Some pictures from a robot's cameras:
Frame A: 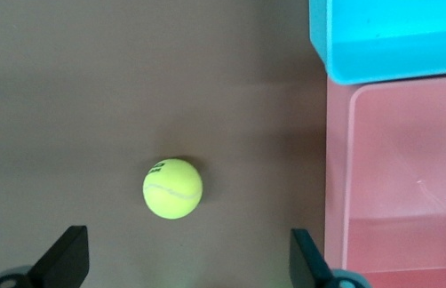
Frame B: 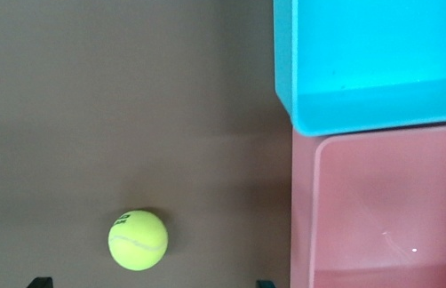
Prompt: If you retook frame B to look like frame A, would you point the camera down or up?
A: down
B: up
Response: A

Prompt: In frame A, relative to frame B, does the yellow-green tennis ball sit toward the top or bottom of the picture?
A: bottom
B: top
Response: B

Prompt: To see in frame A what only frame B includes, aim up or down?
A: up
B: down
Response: A

